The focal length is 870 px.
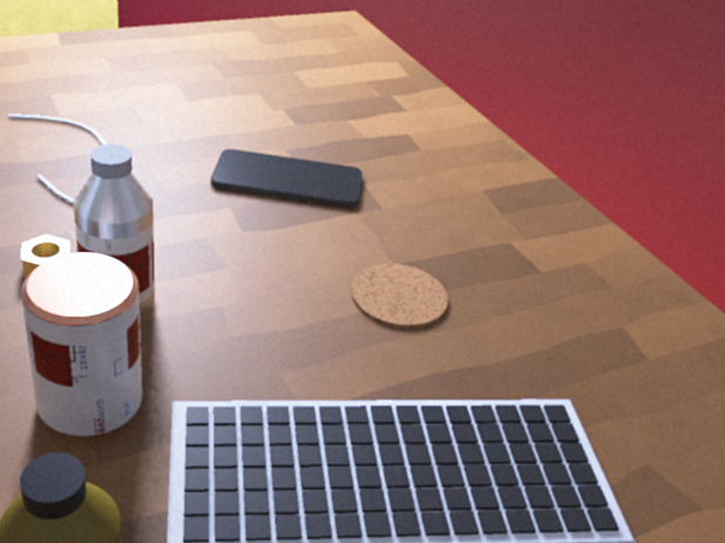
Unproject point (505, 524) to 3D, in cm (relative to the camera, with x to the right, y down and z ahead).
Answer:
(9.2, 16.4, 56.4)

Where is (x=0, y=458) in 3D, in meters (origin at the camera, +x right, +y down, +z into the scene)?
(-0.243, 0.126, 0.569)

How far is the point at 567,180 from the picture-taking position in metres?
2.731

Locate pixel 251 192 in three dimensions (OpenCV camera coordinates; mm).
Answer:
(-112, -80, 868)

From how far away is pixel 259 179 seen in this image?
87.9 centimetres

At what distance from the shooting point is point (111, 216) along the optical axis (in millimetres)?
634

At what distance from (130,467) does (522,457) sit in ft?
0.890

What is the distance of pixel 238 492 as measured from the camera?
0.554 meters

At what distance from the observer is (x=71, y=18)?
6.681ft

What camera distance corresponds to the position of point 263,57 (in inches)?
44.90

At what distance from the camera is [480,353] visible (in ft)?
2.366

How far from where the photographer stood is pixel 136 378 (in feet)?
1.953

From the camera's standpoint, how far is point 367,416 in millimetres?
624

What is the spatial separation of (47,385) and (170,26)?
2.451ft
